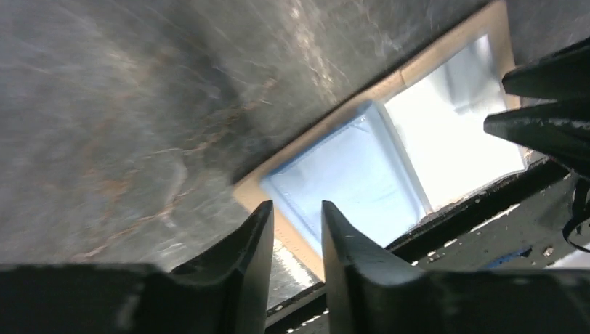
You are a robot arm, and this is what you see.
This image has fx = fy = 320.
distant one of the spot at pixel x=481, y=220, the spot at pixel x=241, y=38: The spot at pixel x=481, y=220.
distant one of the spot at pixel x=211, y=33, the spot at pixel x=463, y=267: The spot at pixel x=463, y=267.
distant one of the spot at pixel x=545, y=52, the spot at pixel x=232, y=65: The spot at pixel x=545, y=52.
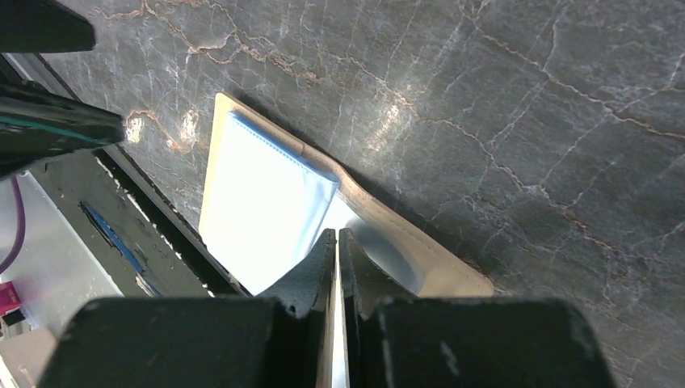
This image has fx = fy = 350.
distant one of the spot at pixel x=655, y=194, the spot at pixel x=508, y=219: The spot at pixel x=508, y=219.
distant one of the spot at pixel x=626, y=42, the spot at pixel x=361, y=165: The spot at pixel x=361, y=165.
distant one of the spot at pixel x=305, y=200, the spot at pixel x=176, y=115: The spot at pixel x=176, y=115.
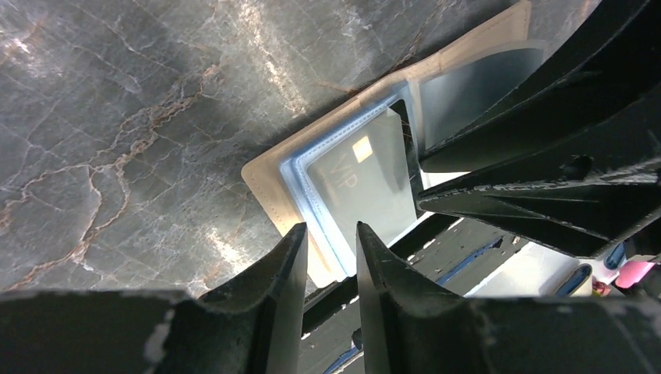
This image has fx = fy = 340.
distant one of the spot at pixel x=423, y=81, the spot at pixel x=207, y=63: The spot at pixel x=423, y=81.
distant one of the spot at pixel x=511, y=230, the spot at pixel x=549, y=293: The spot at pixel x=549, y=293.
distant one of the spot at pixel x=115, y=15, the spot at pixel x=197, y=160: The spot at pixel x=197, y=160.
